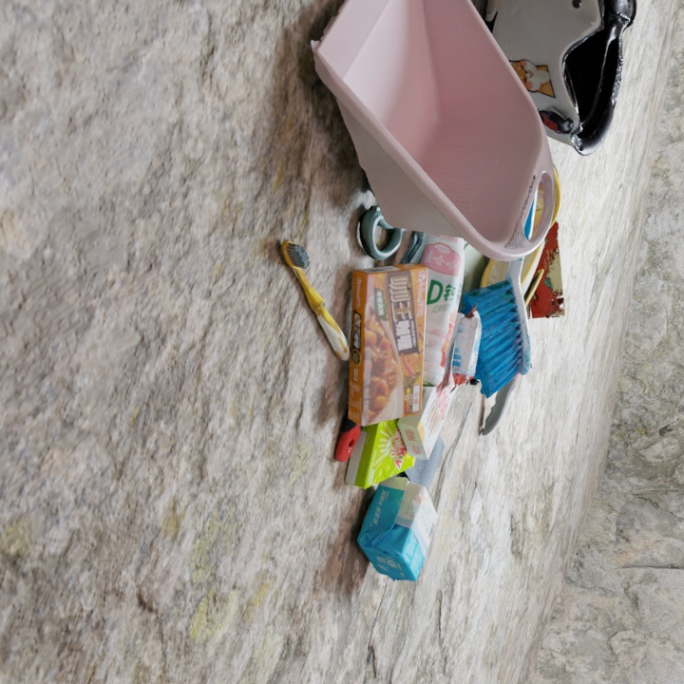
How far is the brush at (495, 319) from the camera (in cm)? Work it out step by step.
Edge pixels: (521, 258), (486, 395)
Actual size parallel to the image plane ~ 17.1 cm
Size in pixels = sqrt((521 - 486)**2 + (395 - 258)**2) = 141 px
Focal length ~ 870 px
Depth = focal length * actual size / size in pixels = 870 * 17.1 / 141 = 105.5 cm
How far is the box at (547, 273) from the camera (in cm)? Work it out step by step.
Edge pixels: (552, 224), (559, 317)
Actual size parallel to the image plane ~ 14.1 cm
Size in pixels = sqrt((559 - 552)**2 + (317 - 224)**2) = 93 px
Depth = focal length * actual size / size in pixels = 870 * 14.1 / 93 = 131.9 cm
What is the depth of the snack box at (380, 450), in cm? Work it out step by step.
Edge pixels: (345, 482), (409, 453)
Actual size parallel to the image plane ~ 7.9 cm
Size in pixels = sqrt((409 - 345)**2 + (482 - 453)**2) = 70 px
Depth = focal length * actual size / size in pixels = 870 * 7.9 / 70 = 98.2 cm
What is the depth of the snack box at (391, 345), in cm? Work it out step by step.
Edge pixels: (389, 266), (384, 421)
Actual size parallel to the image plane ~ 15.2 cm
Size in pixels = sqrt((389 - 384)**2 + (421 - 266)**2) = 155 px
Depth = focal length * actual size / size in pixels = 870 * 15.2 / 155 = 85.3 cm
